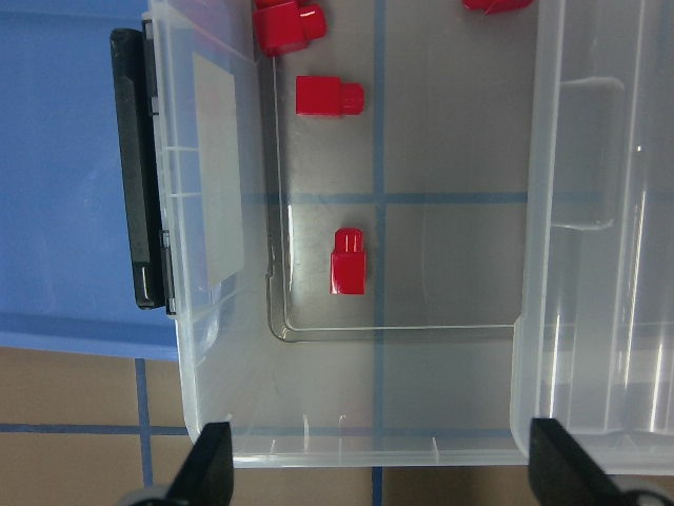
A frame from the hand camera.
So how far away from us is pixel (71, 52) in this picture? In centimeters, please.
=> 44.5 centimeters
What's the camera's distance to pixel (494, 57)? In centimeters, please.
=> 43.3 centimeters
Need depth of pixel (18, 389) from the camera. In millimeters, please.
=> 504 millimeters
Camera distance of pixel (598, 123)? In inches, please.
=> 17.3 inches
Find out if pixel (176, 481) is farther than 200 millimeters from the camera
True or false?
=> False
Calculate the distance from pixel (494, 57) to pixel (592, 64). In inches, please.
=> 3.4 inches
